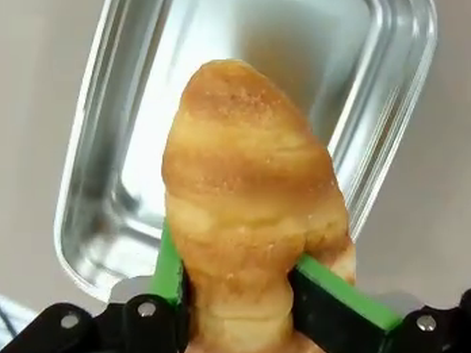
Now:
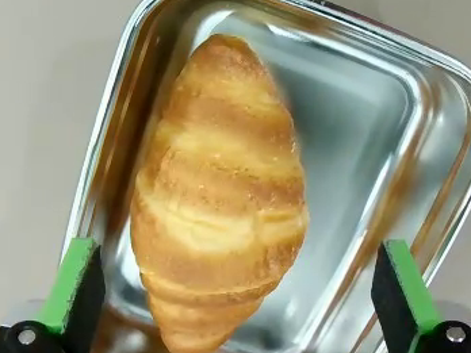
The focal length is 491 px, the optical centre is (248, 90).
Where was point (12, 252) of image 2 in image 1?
[28, 170]
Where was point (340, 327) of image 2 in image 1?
hidden
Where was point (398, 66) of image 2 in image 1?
out of view
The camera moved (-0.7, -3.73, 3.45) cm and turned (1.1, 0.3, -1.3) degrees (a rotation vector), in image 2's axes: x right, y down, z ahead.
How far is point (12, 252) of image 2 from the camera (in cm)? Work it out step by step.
Same point in image 1: (28, 170)
Lens distortion: too large to triangulate
Depth: about 23.4 cm
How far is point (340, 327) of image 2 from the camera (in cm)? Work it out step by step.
Same point in image 1: hidden, so can't triangulate
Depth: about 20.7 cm
